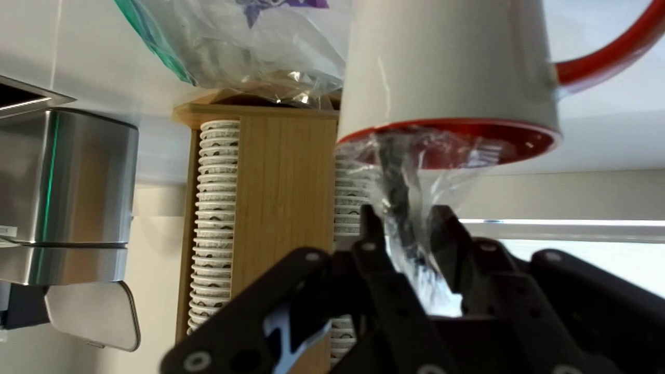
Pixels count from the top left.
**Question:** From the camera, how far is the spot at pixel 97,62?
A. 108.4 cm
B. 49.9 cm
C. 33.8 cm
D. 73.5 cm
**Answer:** C.

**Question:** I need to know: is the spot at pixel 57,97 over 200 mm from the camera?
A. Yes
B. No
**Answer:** A.

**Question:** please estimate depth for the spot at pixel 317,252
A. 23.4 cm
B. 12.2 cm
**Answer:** B.

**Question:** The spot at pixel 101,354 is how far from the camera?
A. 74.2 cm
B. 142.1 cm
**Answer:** B.

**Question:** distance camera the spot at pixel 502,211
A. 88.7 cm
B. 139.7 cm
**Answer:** A.

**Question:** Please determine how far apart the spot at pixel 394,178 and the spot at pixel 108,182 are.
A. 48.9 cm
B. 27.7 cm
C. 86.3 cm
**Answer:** A.

